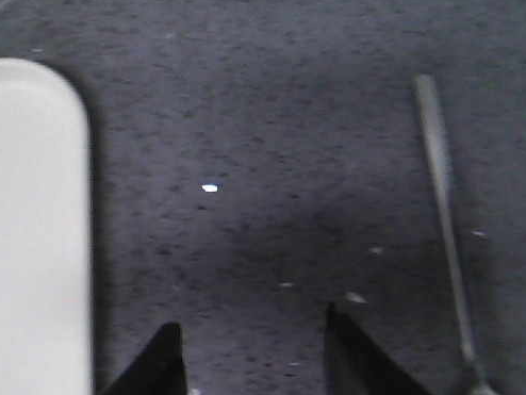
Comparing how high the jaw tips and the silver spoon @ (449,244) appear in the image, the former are lower.
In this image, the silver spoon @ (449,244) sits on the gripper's right.
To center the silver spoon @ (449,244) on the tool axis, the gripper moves 8.5 centimetres right and 2.2 centimetres down.
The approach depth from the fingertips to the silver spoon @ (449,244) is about 11.3 centimetres.
